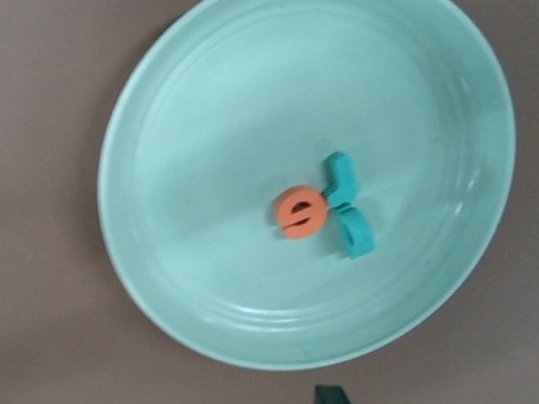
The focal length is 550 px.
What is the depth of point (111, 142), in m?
0.233
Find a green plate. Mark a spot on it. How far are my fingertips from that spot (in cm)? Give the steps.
Where the fingertips would meet: at (158, 397), depth ~ 16.4 cm
Green plate: at (163, 139), depth ~ 25.6 cm
Forward = object depth - fingertip depth = 25.6 - 16.4 = 9.2 cm
Right of the fingertips ~ -0.4 cm
Down from the fingertips ~ -8.7 cm
Distance = sqrt(forward**2 + right**2 + down**2) = sqrt(9.2**2 + (-0.4)**2 + (-8.7)**2) = 12.7 cm
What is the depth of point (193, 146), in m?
0.261
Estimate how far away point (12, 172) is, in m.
0.260
